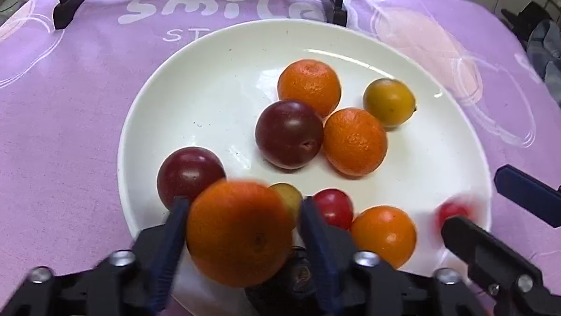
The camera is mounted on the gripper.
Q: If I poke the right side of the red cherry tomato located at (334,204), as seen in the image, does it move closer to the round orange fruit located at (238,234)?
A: yes
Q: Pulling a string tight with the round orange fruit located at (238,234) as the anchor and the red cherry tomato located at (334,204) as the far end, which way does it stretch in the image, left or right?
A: right
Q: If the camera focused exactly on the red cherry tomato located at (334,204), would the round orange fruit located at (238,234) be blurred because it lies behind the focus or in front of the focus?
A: in front of the focus
